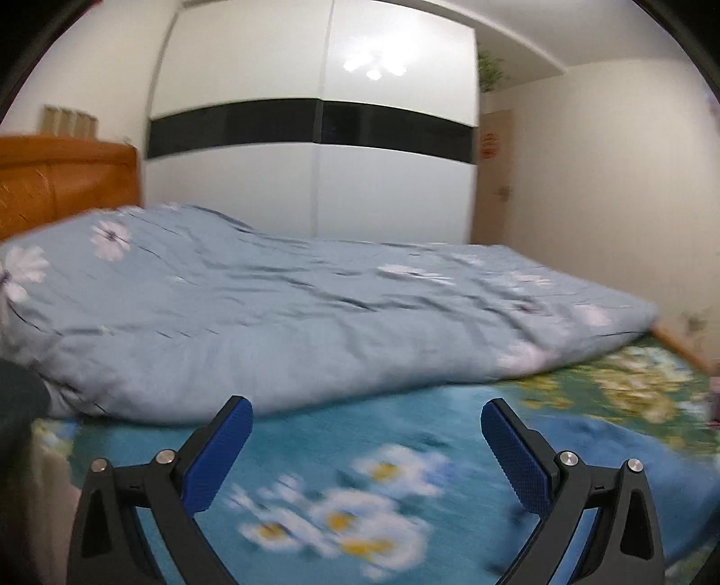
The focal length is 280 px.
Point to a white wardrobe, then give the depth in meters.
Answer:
(314, 134), 1.281 meters

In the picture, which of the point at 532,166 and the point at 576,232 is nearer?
the point at 576,232

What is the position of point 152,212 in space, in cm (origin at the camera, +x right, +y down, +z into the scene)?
(-73.1, -35.9, 69.6)

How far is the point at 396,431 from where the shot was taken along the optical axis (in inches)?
12.39

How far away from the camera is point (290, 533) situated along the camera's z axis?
18.7 cm

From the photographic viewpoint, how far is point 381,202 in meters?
1.543

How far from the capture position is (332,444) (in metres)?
0.294

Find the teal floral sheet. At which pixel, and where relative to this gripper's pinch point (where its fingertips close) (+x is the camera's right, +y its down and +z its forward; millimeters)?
(405, 432), offset (50, 106, 183)

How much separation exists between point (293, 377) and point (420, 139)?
5.385 ft

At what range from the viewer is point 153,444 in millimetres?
238

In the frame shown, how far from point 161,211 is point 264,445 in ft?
3.088

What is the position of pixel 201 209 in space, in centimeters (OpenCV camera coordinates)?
(-71.9, -47.3, 100.7)

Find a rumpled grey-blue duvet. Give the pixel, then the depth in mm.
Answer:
[293,315], 483 mm

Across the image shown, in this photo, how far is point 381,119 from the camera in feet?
4.321

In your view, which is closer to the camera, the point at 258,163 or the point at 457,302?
the point at 457,302

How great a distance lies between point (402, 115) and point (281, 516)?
71.77 inches

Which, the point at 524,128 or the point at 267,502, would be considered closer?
the point at 267,502

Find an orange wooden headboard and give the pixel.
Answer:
(59, 184)

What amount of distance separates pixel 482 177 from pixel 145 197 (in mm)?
3385

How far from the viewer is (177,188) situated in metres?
1.190

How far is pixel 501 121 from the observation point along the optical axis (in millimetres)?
2326
